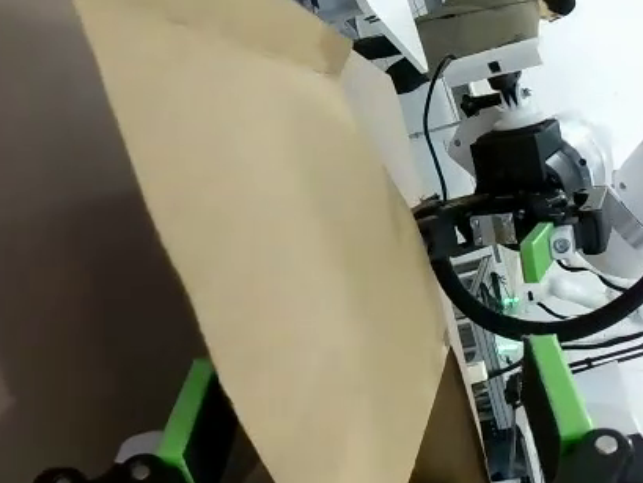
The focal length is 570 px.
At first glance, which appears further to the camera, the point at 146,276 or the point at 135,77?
the point at 146,276

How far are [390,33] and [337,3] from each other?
16.4cm

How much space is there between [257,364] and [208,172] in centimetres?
4.9

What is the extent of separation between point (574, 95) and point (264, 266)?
410.7 centimetres

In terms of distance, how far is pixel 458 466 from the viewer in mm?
352

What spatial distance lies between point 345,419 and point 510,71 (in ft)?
0.98

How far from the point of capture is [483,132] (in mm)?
412

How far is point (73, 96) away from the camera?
202 millimetres

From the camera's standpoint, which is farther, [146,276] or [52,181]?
[146,276]

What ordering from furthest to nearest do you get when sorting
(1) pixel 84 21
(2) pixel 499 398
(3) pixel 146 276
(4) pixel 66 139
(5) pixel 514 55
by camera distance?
1. (2) pixel 499 398
2. (5) pixel 514 55
3. (3) pixel 146 276
4. (4) pixel 66 139
5. (1) pixel 84 21

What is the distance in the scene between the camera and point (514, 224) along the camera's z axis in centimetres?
34.3

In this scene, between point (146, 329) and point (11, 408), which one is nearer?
point (11, 408)

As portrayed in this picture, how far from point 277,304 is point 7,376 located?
85 millimetres

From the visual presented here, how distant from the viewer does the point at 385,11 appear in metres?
0.92

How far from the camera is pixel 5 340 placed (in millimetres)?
153

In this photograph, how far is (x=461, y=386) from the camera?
1.149 ft

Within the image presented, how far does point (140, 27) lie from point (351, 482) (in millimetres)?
138

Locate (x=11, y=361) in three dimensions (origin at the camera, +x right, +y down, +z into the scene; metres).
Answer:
(-0.093, 0.037, 0.153)

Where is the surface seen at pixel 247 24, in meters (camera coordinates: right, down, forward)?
(-0.028, -0.077, 0.194)

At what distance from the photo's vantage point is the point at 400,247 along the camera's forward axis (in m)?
0.31

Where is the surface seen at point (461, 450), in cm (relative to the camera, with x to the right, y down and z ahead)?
(9.0, 13.9, 35.2)

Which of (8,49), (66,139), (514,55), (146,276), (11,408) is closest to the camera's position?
(11,408)

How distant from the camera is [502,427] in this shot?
2.37 meters
